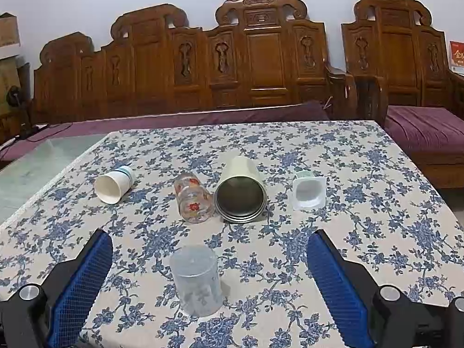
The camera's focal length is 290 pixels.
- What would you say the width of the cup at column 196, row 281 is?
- 5.1 cm, roughly.
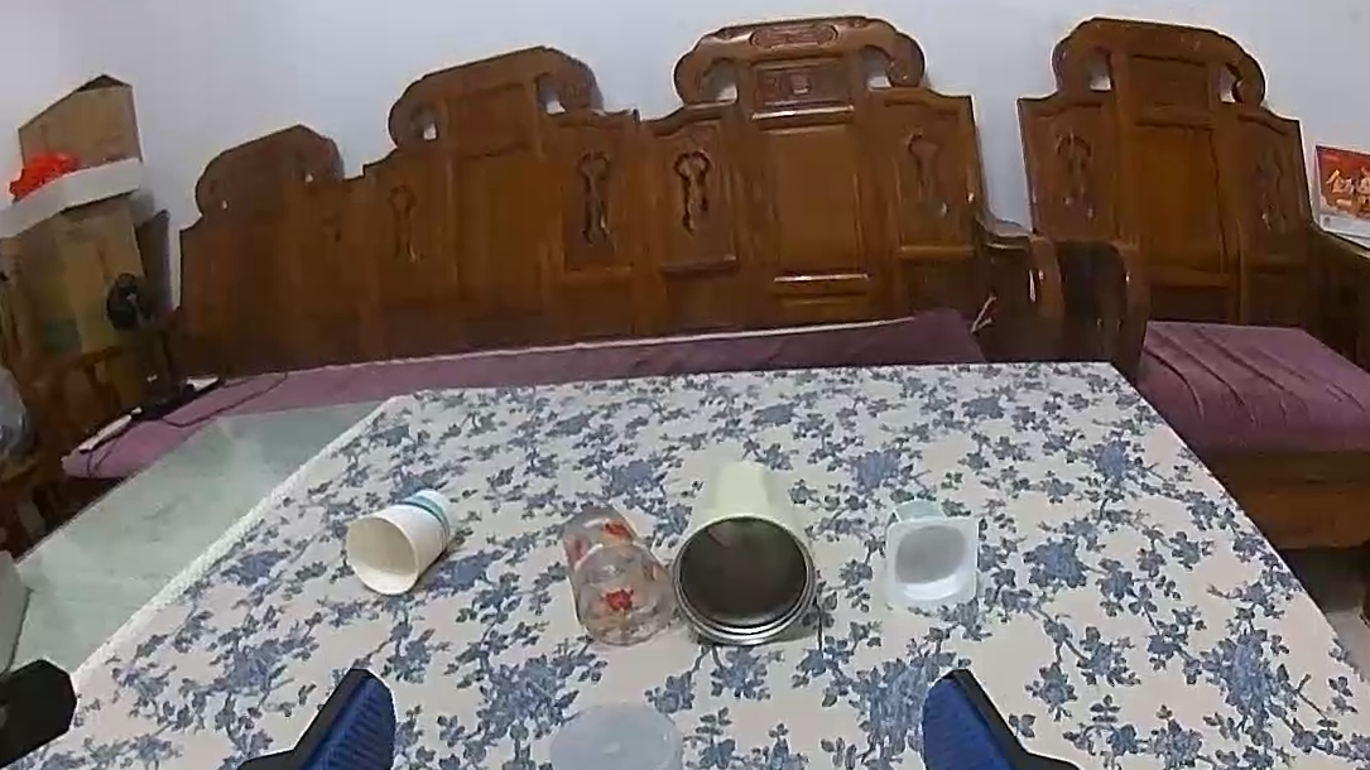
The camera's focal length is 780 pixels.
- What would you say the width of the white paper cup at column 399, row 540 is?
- 6.5 cm, roughly.
